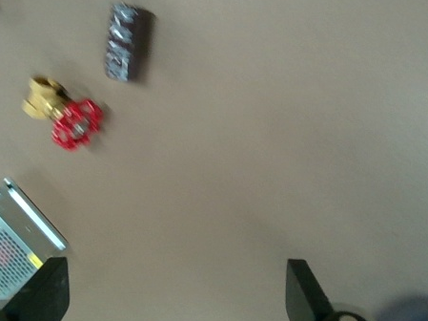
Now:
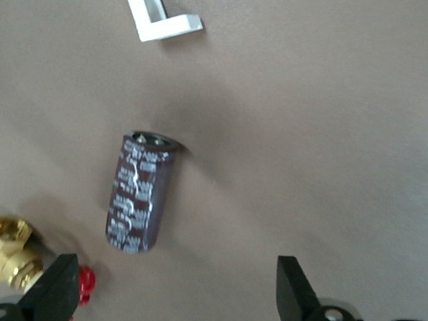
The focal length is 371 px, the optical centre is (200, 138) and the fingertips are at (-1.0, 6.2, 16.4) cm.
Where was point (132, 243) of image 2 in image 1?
[122, 74]
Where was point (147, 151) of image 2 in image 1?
[126, 8]
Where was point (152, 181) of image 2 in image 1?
[132, 31]
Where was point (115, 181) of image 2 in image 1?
[108, 33]
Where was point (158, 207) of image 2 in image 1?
[138, 49]
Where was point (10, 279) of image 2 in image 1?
[49, 113]
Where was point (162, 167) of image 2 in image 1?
[137, 20]
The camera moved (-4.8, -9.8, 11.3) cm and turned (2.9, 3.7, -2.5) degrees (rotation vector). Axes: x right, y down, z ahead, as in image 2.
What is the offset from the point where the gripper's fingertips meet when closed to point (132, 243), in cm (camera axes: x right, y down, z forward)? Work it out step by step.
Same point in image 1: (122, 74)
Lens distortion: small
Without the rotation = (122, 74) rotated by (-2.9, -3.7, 2.5) degrees = (100, 88)
Disparity in y = 88 − 243 = -155 px
Pixels from centre = 88 − 138 = -50 px
Depth = (focal length × move down − pixels from centre × move ahead) ÷ disparity = (371 × (-9.8) − (-50) × 11.3) ÷ (-155) = (-3635.8 − (-565)) ÷ (-155) = -3070.8 ÷ (-155) = 19.8 cm
Right of the camera = (x − centre x) × depth ÷ focal length = (132 − 200) × 19.8 ÷ 371 = -3.6 cm
Down from the camera = (y − centre y) × depth ÷ focal length = (243 − 138) × 19.8 ÷ 371 = 5.6 cm
Offset = (right, down, depth) − fingertips = (-3.6, 5.6, 19.8) − (-1.0, 6.2, 16.4) = (-2.6, -0.6, 3.4) cm
Between the fingers? no
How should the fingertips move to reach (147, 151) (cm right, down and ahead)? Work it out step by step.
Same point in image 1: (126, 8)
Lens distortion: small
Without the rotation = (126, 8) rotated by (-2.9, -3.7, 2.5) degrees = (108, 23)
Disparity in y = 23 − 151 = -128 px
Pixels from centre = 23 − 138 = -115 px
Depth = (focal length × move down − pixels from centre × move ahead) ÷ disparity = (371 × (-9.8) − (-115) × 11.3) ÷ (-128) = (-3635.8 − (-1299.5)) ÷ (-128) = -2336.3 ÷ (-128) = 18.3 cm
Right of the camera = (x − centre x) × depth ÷ focal length = (147 − 200) × 18.3 ÷ 371 = -2.6 cm
Down from the camera = (y − centre y) × depth ÷ focal length = (151 − 138) × 18.3 ÷ 371 = 0.6 cm
Offset = (right, down, depth) − fingertips = (-2.6, 0.6, 18.3) − (-1.0, 6.2, 16.4) = (-1.6, -5.6, 1.9) cm
Between the fingers? no
